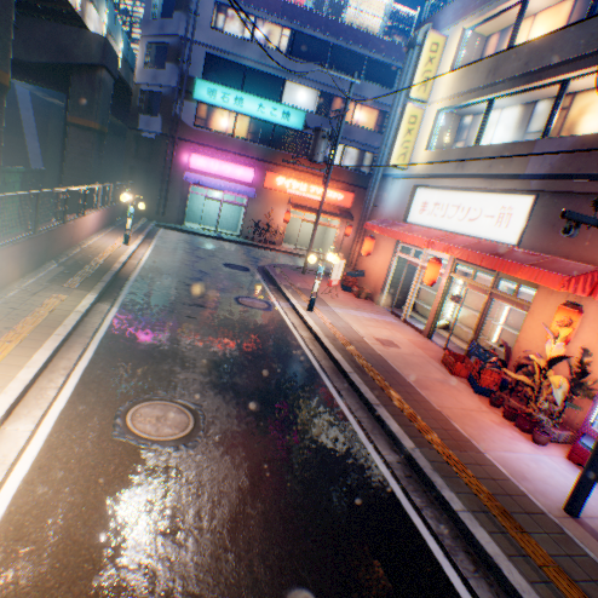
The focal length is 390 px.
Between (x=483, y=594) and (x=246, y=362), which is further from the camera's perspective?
(x=246, y=362)

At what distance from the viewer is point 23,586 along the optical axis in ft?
11.0

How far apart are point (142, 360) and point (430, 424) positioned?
19.7 feet

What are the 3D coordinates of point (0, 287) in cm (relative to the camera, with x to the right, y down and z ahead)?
(-699, -27, 865)

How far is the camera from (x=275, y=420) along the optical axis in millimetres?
6996

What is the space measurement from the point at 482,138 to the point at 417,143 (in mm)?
2878

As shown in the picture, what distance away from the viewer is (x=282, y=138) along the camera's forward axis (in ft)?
92.3

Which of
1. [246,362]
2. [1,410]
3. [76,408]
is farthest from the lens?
[246,362]

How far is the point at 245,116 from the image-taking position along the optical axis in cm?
2656

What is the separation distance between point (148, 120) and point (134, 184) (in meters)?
4.55

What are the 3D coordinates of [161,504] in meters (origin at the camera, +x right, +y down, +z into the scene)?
(-1.67, 2.47, 4.61)

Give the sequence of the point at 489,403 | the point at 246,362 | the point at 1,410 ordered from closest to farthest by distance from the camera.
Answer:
the point at 1,410 → the point at 246,362 → the point at 489,403

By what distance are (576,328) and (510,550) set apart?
596 cm

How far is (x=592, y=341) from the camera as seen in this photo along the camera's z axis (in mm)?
8853

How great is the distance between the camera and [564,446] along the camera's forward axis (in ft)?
28.4

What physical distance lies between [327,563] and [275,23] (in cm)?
2987

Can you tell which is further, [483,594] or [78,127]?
[78,127]

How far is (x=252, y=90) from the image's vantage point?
1050 inches

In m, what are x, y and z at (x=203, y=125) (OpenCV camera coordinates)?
(-6.70, -12.13, 26.49)

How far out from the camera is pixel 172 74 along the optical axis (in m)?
24.6

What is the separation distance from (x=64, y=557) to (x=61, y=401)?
278 cm

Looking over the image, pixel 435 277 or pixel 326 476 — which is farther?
pixel 435 277

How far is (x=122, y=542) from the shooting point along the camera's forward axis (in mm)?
4013
